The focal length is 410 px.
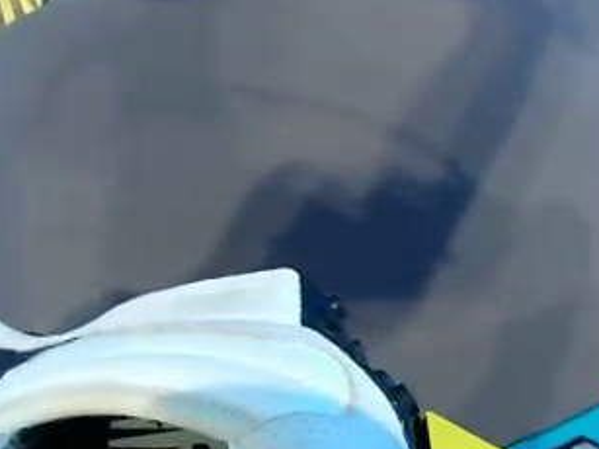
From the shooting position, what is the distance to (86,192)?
389mm

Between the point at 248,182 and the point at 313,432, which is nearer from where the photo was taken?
the point at 313,432

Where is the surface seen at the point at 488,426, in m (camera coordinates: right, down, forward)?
(0.190, 0.213, 0.361)

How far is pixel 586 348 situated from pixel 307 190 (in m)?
0.358

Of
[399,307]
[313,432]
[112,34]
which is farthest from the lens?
[112,34]

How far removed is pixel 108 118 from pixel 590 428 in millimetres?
614

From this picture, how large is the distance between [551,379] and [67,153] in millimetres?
583

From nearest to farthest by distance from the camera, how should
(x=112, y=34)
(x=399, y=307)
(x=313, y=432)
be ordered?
(x=313, y=432) < (x=399, y=307) < (x=112, y=34)

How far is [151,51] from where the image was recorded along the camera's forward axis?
16.01 inches

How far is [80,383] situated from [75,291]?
1.111ft

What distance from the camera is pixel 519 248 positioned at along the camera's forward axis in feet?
1.259

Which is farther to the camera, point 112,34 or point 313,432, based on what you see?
point 112,34

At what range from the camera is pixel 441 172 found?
15.45 inches

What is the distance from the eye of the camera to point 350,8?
1.357 feet

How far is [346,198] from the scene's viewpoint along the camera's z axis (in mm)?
389

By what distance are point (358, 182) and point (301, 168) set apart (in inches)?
2.19

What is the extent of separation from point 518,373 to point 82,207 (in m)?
0.486

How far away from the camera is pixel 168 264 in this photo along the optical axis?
0.381 m

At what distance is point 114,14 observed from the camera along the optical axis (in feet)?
1.356

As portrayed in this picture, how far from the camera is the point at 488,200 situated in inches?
15.33

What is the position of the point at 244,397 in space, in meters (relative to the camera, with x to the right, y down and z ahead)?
(-0.013, 0.036, 0.083)

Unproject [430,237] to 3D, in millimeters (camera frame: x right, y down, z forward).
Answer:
(126, 12, 385)
